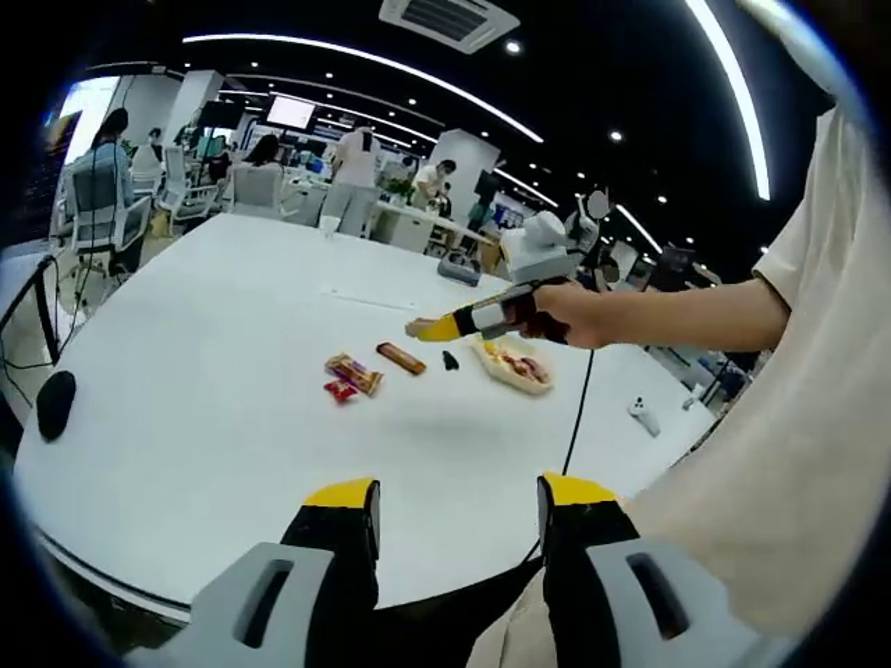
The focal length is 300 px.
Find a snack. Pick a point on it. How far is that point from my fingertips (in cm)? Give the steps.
Where the fingertips would meet: at (448, 457), depth ≈ 12.4 cm
Snack: at (415, 368), depth ≈ 46.2 cm
Ahead = object depth − fingertip depth = 46.2 − 12.4 = 33.8 cm
Right of the fingertips ≈ -5.9 cm
Down from the fingertips ≈ -1.2 cm
Straight-line distance = √(ahead² + right² + down²) = √(33.8² + (-5.9)² + (-1.2)²) = 34.3 cm
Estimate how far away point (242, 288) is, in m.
0.437
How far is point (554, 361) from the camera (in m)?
0.804
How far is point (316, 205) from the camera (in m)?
2.116
